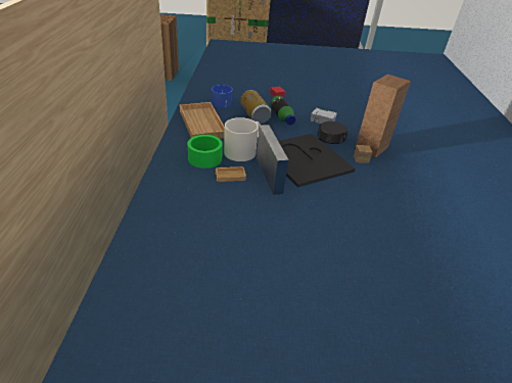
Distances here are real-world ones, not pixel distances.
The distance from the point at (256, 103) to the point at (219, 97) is 150 millimeters.
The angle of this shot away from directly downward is 53°.
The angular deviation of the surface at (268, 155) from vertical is 1°.
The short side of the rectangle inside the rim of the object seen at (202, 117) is 96 millimeters.
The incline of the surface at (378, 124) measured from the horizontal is 90°.
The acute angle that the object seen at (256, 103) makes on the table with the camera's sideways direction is 71°.
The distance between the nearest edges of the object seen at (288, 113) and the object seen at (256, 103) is 29 millimeters.
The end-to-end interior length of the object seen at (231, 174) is 67 millimeters.
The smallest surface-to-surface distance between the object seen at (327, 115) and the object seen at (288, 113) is 56 millimeters.
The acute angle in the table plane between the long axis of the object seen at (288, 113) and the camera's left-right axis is 73°.
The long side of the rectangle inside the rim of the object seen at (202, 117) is 194 millimeters.
